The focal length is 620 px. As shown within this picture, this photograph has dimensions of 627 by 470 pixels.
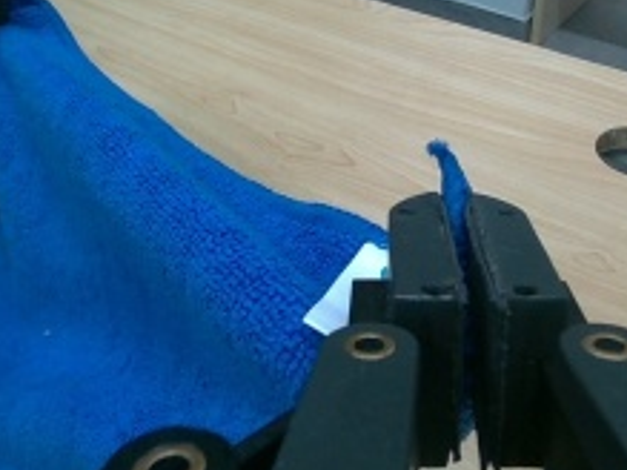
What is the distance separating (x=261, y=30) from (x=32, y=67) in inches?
11.23

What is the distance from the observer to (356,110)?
0.405m

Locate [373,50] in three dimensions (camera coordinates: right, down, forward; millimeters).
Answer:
(46, -139, 460)

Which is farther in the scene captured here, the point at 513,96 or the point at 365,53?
the point at 365,53

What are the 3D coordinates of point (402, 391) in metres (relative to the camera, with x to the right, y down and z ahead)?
(0.009, 0.015, 0.062)

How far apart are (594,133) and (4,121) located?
12.18 inches

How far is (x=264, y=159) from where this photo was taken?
37.8 cm

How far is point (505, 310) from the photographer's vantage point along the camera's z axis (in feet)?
0.239

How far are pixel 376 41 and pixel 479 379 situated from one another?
1.381 feet

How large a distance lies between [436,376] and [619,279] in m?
0.243

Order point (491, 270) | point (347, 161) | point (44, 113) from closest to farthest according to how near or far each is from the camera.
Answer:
1. point (491, 270)
2. point (44, 113)
3. point (347, 161)

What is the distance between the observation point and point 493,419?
0.078m

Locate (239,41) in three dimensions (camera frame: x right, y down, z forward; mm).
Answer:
(-56, -150, 488)

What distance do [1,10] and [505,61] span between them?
314 mm

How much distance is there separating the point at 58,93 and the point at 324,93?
0.225m

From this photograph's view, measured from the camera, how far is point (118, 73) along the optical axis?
0.471 meters

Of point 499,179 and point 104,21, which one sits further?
point 104,21

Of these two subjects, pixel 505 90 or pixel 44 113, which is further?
pixel 505 90

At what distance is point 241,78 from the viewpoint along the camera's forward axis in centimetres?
44.8

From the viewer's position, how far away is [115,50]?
1.626 ft

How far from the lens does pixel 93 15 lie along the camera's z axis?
544 millimetres

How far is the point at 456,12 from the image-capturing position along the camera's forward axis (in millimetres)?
1587

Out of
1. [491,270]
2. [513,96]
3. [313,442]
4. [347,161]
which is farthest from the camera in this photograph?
[513,96]
